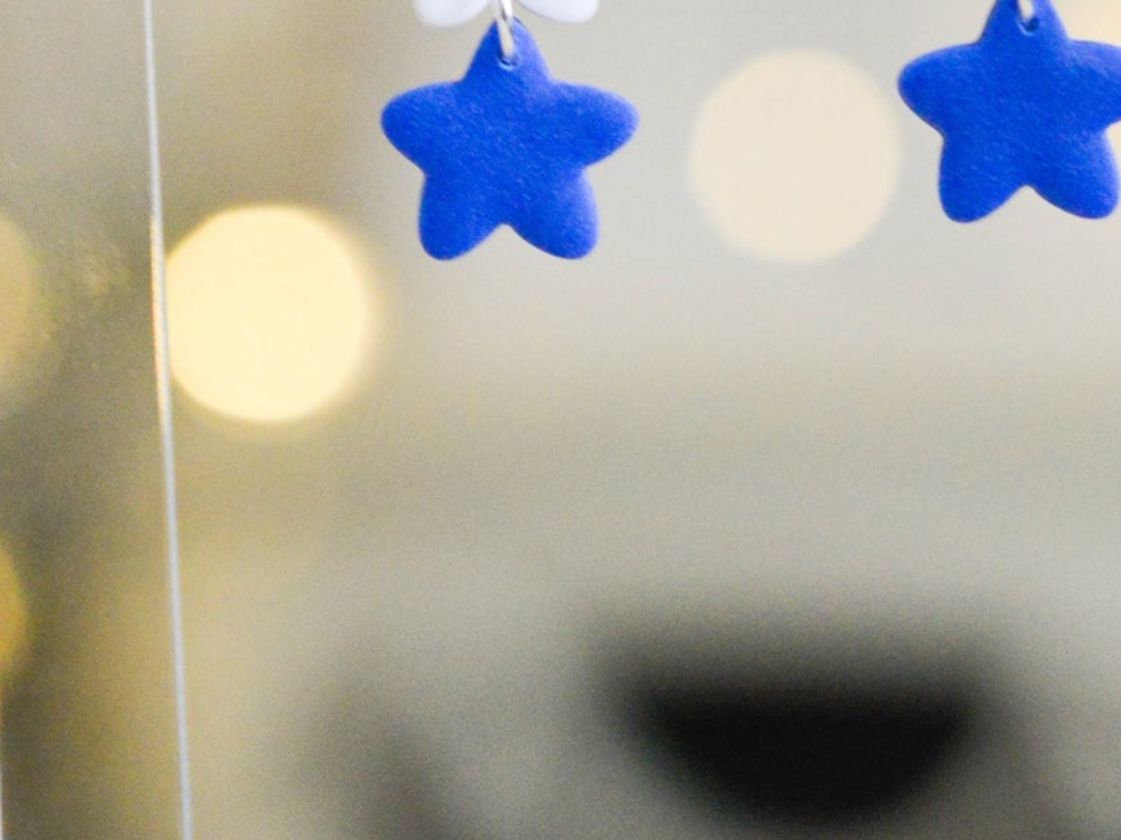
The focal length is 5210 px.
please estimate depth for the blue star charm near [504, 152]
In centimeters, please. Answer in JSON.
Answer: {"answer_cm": 30.2}
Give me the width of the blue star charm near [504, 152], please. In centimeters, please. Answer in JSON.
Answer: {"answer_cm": 1.3}
